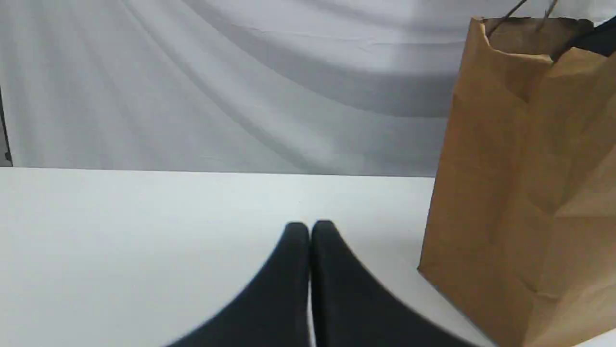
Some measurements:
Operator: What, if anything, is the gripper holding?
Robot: nothing
Operator: Am I right that the spot at (571, 107) is closer to the camera than the spot at (254, 57), or not? Answer in JSON.
Robot: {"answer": true}
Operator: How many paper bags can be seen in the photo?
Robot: one
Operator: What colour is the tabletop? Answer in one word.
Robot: white
Operator: How far is the spot at (224, 254) from me, looking through this camera? [m] Round it. Answer in JSON.
Robot: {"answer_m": 0.47}
Operator: Are the camera and the bag at (524, 193) less than 0.2m apart? Answer in JSON.
Robot: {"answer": false}
